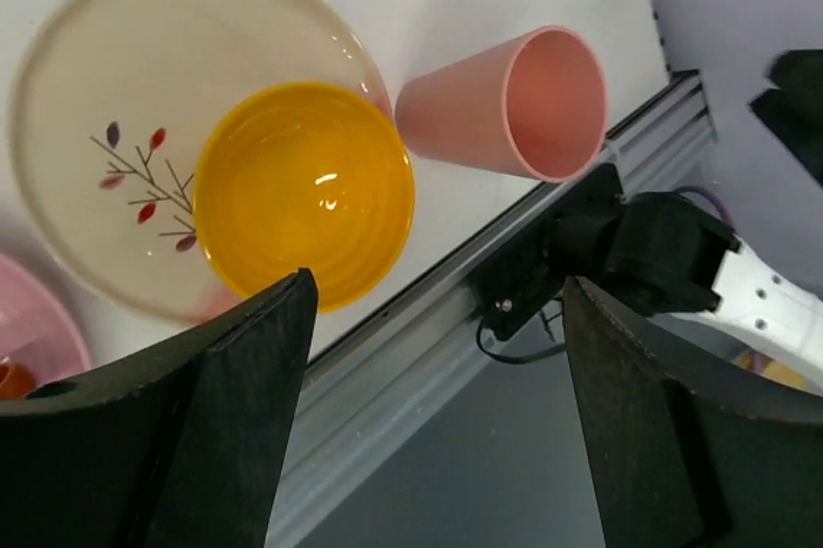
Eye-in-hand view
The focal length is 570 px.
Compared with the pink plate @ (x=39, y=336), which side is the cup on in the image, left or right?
right

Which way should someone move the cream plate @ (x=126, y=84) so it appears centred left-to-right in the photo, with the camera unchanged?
right

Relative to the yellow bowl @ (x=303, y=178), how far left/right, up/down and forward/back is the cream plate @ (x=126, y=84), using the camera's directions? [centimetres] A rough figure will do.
left 8 cm / up 5 cm / back 4 cm

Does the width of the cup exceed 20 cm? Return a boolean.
false

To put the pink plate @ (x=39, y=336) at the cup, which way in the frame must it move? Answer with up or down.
up

